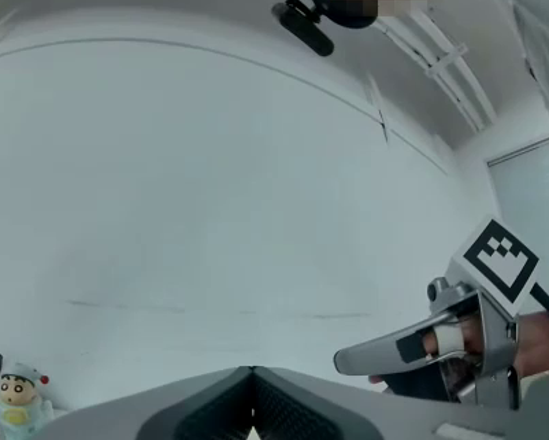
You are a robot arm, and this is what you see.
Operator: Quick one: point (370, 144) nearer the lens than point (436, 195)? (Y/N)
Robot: Y
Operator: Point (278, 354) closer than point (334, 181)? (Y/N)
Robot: Y
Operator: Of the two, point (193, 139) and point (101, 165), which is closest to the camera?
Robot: point (101, 165)
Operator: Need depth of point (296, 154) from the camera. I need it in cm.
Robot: 79.6
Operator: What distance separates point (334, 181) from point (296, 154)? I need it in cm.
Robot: 18.9
